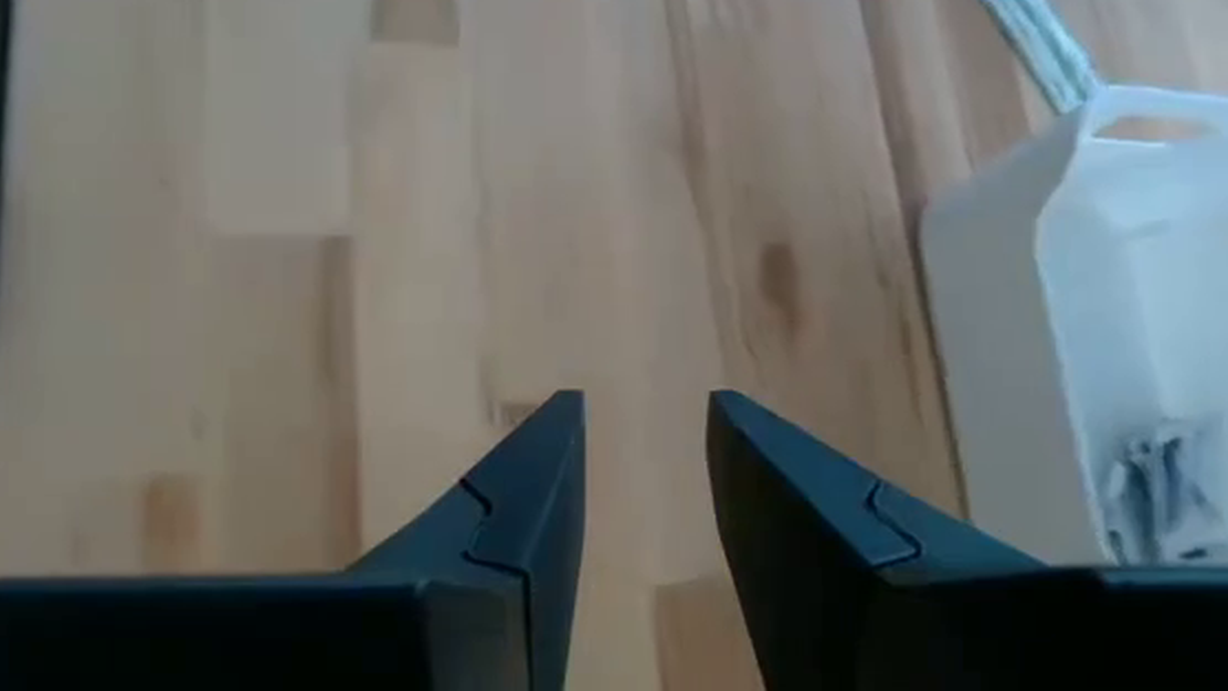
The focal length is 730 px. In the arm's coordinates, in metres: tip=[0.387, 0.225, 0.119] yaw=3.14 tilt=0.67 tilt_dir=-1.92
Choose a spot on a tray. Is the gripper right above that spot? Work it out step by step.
Tray: pixel (1127, 338)
Where the gripper would land: (507, 457)
Offset right in the image ≈ 0.284 m
Offset up in the image ≈ 0.056 m
Image right, in the arm's axes = (cos(yaw), sin(yaw)) = (cos(3.14), sin(3.14)) = (-1.000, 0.002)
Image up, in the arm's axes = (-sin(yaw), cos(yaw)) = (-0.002, -1.000)
Move = offset right × image right + offset up × image up = 0.284 × (-1.000, 0.002) + 0.056 × (-0.002, -1.000) = (-0.284, -0.055) m
Target = tip + move = (0.387, 0.225) + (-0.284, -0.055) = (0.103, 0.170) m
Length of the move = √((-0.284)² + (-0.055)²) = 0.289 m
Lined up (within 0.02 m)? 0.289 ≥ 0.02, so no
